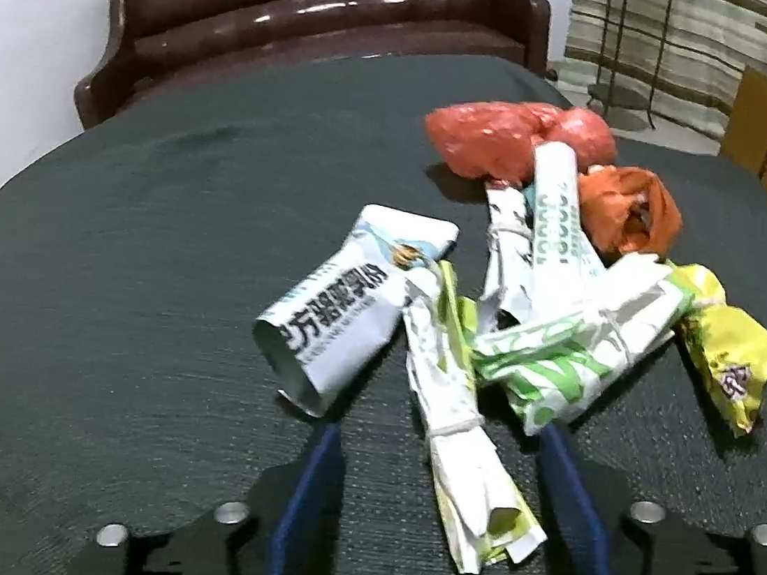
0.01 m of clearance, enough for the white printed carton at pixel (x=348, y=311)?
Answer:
no
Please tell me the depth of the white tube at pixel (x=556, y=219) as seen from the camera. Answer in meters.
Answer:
0.164 m
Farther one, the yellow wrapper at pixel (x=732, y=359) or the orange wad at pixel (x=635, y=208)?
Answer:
the orange wad
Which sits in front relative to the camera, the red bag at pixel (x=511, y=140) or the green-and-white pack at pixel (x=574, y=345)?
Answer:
the green-and-white pack
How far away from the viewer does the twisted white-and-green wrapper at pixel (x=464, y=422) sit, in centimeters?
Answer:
11.5 cm
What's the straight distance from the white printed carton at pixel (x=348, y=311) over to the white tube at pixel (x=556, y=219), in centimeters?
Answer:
8.9 cm
